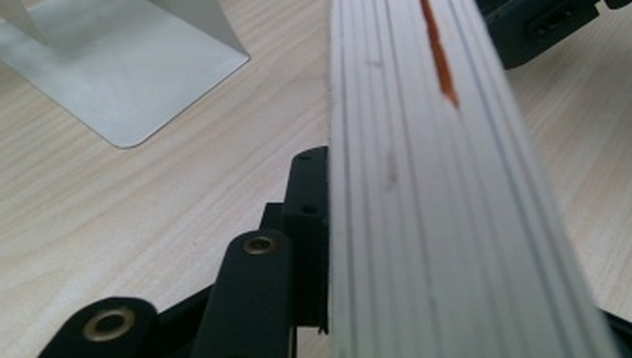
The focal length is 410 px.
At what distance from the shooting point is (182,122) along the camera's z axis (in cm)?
20.1

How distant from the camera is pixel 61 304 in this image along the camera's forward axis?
152 mm

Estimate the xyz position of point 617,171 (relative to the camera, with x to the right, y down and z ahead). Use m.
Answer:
(0.144, -0.004, 0.190)

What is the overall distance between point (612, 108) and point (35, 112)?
29.7 cm

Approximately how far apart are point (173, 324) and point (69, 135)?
15.9cm

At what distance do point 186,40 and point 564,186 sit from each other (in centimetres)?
21.2

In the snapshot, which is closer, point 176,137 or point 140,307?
point 140,307

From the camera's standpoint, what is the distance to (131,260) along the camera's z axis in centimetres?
16.2

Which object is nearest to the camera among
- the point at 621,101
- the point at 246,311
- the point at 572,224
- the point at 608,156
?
the point at 246,311

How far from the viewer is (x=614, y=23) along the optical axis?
0.255m

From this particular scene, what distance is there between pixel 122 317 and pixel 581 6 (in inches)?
8.27

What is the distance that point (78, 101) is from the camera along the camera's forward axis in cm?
20.7

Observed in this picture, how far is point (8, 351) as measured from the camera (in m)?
0.143

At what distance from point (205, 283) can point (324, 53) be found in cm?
14.1

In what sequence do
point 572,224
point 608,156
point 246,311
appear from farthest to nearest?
point 608,156 > point 572,224 > point 246,311

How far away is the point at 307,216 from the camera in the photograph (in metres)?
0.090

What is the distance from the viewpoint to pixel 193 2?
0.226m

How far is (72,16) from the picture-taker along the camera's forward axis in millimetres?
246

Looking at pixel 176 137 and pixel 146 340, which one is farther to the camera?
pixel 176 137

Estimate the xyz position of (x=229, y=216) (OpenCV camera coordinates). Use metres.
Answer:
(-0.036, 0.016, 0.173)

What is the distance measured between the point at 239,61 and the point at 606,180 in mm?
193

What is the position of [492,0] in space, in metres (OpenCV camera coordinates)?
(0.095, -0.095, 0.213)

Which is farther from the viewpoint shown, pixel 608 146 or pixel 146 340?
pixel 608 146
